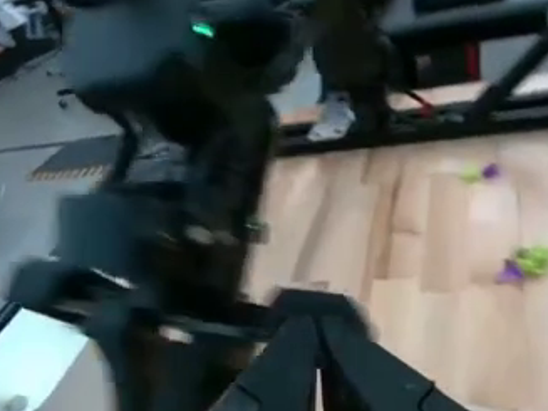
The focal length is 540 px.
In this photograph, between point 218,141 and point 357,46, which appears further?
point 357,46

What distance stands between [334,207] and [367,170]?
8.7 centimetres

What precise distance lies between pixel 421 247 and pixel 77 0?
0.41 metres

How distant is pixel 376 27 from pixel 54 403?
53.7 cm

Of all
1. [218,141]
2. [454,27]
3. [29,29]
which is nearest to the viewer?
[218,141]

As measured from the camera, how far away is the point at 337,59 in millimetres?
682

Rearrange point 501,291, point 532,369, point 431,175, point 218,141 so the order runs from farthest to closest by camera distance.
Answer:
point 431,175
point 501,291
point 532,369
point 218,141

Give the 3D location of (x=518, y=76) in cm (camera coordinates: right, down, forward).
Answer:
(29.1, -15.2, 65.9)

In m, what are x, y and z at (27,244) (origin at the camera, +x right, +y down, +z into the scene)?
(-1.267, 0.200, 2.761)

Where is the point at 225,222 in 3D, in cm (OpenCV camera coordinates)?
(-2.2, 0.8, 24.8)

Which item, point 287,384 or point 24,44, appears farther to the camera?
point 24,44

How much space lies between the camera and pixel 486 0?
954 mm

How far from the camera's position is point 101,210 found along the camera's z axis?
21.7cm

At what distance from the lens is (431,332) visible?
447 mm

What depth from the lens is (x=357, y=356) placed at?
84 mm

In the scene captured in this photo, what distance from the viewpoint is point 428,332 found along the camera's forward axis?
1.469 ft

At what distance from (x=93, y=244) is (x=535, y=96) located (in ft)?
2.19

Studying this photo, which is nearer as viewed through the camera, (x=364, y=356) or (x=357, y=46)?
(x=364, y=356)

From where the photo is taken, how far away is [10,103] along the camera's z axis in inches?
206.77

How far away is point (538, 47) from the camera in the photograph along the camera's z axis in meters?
0.64

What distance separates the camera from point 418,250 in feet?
1.78

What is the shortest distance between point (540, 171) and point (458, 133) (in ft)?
0.44
